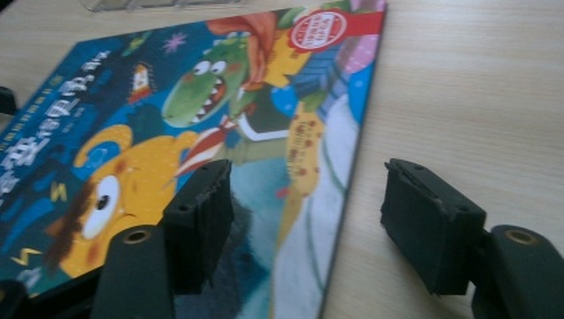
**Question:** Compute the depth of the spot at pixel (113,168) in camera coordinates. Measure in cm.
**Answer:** 17.0 centimeters

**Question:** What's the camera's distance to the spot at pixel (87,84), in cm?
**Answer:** 24.0 centimeters

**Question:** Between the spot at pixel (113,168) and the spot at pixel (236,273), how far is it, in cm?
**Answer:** 10.8 centimeters

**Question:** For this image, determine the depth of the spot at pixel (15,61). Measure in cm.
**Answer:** 34.9 centimeters

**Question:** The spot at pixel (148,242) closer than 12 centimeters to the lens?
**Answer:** yes

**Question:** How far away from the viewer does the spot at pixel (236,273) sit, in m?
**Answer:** 0.111 meters

